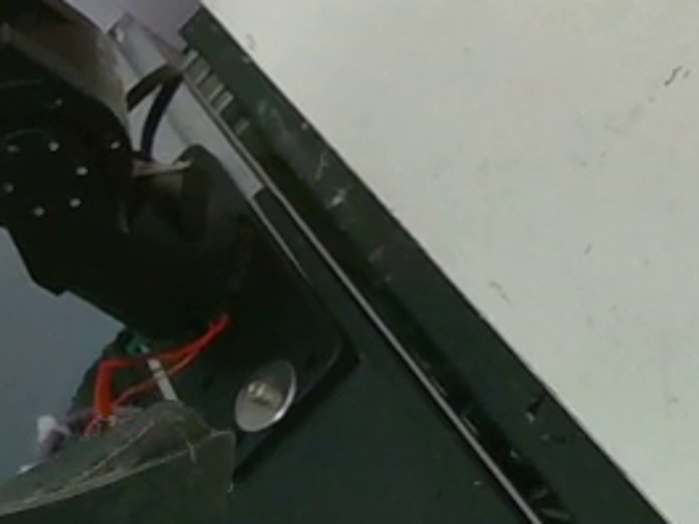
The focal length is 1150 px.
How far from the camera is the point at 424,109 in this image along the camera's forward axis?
490 millimetres

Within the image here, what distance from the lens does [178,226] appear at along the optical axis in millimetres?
466

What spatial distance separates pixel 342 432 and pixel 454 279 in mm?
68

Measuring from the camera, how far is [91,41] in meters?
0.455

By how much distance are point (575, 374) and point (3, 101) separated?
0.691 feet

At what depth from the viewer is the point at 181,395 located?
0.484 metres

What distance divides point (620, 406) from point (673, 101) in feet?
0.385

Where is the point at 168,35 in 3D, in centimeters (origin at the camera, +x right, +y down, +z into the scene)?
(-10.9, -14.1, 75.1)

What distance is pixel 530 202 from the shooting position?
0.414 meters

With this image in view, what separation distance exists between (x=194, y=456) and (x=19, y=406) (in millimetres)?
460

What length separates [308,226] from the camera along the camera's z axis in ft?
1.659

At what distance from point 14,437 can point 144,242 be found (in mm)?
161

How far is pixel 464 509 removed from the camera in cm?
35.9

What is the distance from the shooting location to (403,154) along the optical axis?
483 mm

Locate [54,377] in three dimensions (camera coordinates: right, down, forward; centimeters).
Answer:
(-13.5, 5.4, 57.2)

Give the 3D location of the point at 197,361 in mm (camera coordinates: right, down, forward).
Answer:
(-60, 41, 487)

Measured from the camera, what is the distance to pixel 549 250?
395 millimetres

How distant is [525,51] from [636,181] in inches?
4.08

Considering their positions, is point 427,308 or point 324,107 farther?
point 324,107
